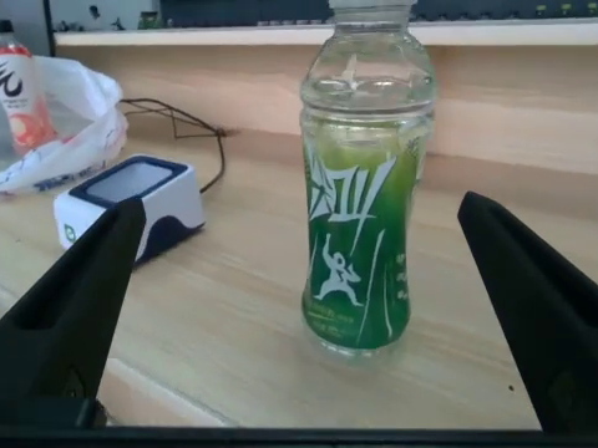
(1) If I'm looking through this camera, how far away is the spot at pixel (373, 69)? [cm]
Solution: 18 centimetres.
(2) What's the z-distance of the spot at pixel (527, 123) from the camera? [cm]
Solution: 53 centimetres.
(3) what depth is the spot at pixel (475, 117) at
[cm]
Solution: 55 centimetres.
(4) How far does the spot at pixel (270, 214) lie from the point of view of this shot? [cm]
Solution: 45 centimetres.
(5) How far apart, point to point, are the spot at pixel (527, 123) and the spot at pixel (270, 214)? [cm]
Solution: 35 centimetres.
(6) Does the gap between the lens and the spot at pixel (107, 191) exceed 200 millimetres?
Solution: Yes.
